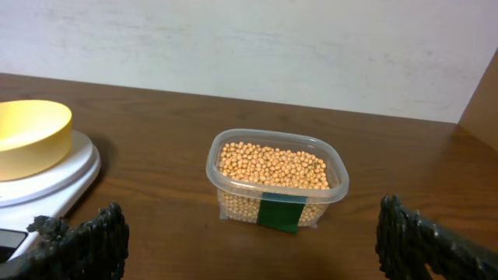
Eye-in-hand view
<question>Compute the distance from the fingertips to the white scale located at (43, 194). In metres, please. No need to be exact.</question>
<answer>about 0.28 m</answer>
<question>How far should the hand move laterally to line up with the pale yellow bowl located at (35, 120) in metres? No need to be exact.</question>
<answer>0.27 m to the left</answer>
<question>In the direction the gripper is pointing, how far off is the pale yellow bowl in metres? No need to be exact.</question>
<answer>about 0.23 m</answer>
